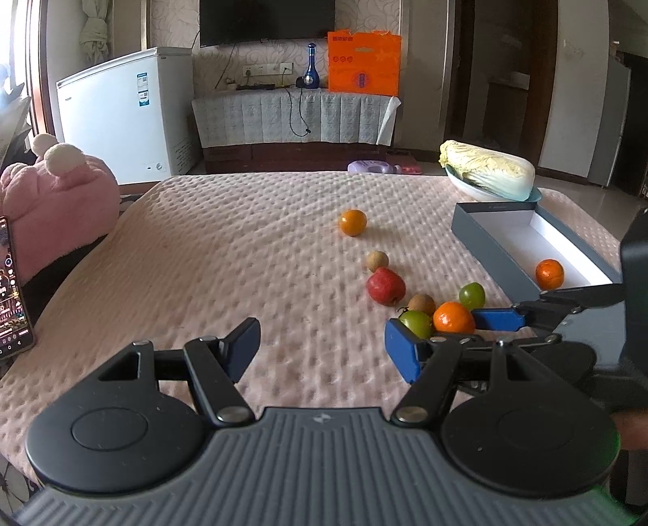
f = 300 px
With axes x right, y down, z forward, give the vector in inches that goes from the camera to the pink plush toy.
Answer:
-12.7, -2.3, 10.8
